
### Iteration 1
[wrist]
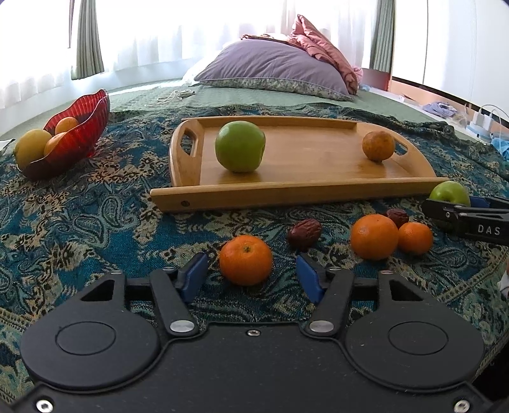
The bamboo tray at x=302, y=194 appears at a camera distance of 221 millimeters.
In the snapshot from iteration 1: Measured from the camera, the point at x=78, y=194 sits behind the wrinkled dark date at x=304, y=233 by 63 millimeters.

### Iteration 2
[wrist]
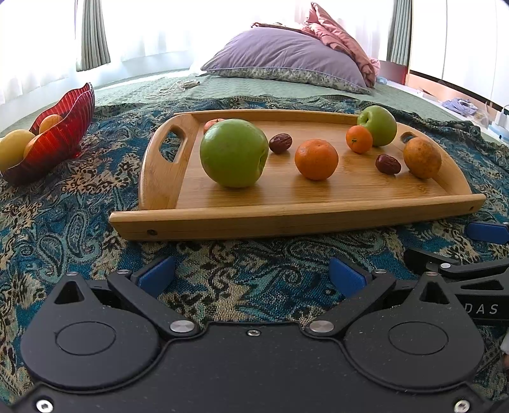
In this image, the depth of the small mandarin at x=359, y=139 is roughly 260 millimeters.
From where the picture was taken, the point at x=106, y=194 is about 203 millimeters away.
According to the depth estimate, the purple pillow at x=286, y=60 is 788 millimeters from the camera.
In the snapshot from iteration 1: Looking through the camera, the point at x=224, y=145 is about 239 millimeters away.
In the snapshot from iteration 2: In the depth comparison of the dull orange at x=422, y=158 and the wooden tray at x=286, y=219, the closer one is the wooden tray.
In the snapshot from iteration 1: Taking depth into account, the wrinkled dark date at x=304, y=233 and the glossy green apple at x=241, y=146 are 115 millimeters apart.
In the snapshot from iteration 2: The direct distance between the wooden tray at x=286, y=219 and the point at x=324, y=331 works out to 101 millimeters.
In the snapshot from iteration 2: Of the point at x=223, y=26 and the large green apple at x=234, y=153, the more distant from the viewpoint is the point at x=223, y=26.
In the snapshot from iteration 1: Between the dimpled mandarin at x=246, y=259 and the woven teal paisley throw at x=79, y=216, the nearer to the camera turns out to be the dimpled mandarin.
